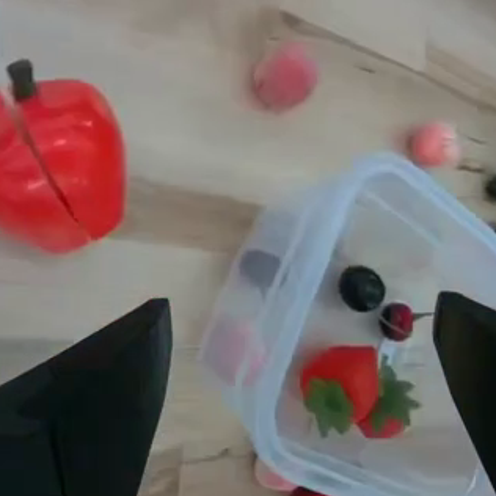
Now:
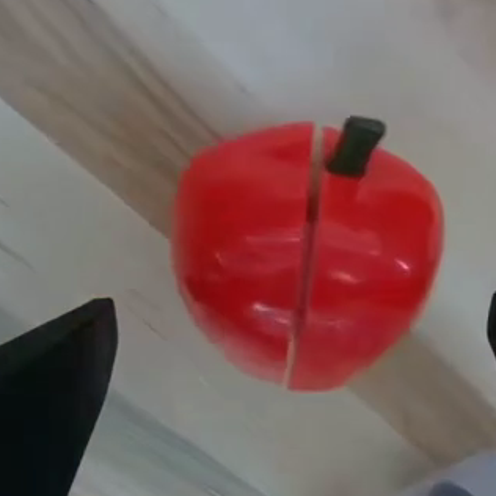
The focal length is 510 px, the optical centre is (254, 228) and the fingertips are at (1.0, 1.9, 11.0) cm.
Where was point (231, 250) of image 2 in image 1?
out of view
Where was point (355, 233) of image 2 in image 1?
[51, 120]
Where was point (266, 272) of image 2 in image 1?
[16, 164]
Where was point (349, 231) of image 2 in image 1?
[47, 121]
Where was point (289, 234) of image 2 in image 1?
[16, 141]
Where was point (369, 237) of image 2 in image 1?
[60, 118]
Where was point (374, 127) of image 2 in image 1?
[24, 65]
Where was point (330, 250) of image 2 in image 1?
[43, 135]
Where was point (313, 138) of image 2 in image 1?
[1, 95]
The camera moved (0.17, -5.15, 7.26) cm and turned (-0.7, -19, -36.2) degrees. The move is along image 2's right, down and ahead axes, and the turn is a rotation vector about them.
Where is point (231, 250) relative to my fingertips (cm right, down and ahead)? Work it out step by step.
In image 1: out of view, so can't triangulate
Depth by eye ≈ 9.2 cm
Right of the camera = (x − centre x) × depth / focal length = (231 − 254) × 9.2 / 510 = -0.4 cm
Down from the camera = (y − centre y) × depth / focal length = (250 − 228) × 9.2 / 510 = 0.4 cm
From the fingertips = (right, down, depth) − fingertips = (-0.4, 0.4, 9.2) − (1.0, 1.9, 11.0) = (-1.4, -1.5, -1.8) cm
Would closing now pinch that exact spot? no
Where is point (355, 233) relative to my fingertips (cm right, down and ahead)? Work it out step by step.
In image 1: (51, 120)
Lens distortion: small
Without the rotation = (51, 120) rotated by (0.7, 19, 36.2) degrees = (317, 75)
Disparity in y = 75 − 233 = -158 px
Pixels from centre = 75 − 228 = -153 px
Depth = (focal length × move down − pixels from centre × move ahead) / disparity = (510 × (-5.15) − (-153) × 7.26) / (-158) = (-2626.5 − (-1110.78)) / (-158) = -1515.72 / (-158) = 9.6 cm
Right of the camera = (x − centre x) × depth / focal length = (355 − 254) × 9.6 / 510 = 1.9 cm
Down from the camera = (y − centre y) × depth / focal length = (233 − 228) × 9.6 / 510 = 0.1 cm
From the fingertips = (right, down, depth) − fingertips = (1.9, 0.1, 9.6) − (1.0, 1.9, 11.0) = (0.9, -1.8, -1.4) cm
Would closing now pinch that exact spot? no
